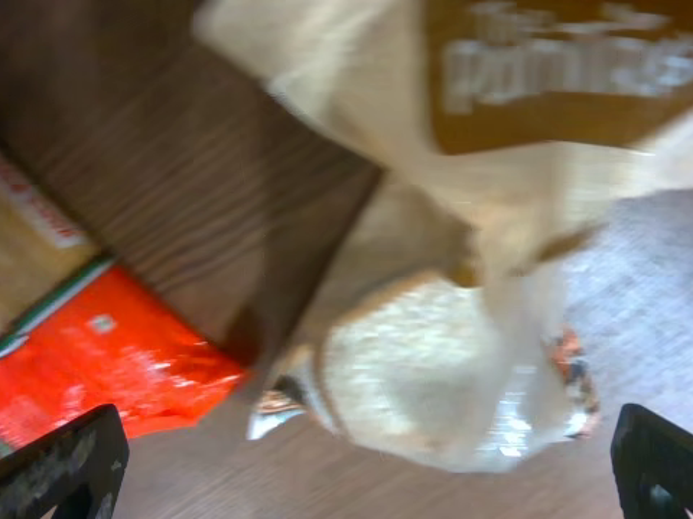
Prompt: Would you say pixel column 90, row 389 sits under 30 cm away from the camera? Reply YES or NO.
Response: YES.

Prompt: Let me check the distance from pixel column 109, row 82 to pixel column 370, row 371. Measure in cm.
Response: About 12.9 cm.

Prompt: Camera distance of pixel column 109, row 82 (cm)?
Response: About 15.6 cm.

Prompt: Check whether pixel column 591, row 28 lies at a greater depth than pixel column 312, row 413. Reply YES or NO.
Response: NO.

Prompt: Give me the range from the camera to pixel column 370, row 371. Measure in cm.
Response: About 16.1 cm.

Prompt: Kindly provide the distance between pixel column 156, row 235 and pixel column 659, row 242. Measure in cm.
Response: About 19.5 cm.

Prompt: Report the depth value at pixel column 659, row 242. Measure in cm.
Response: About 18.1 cm.

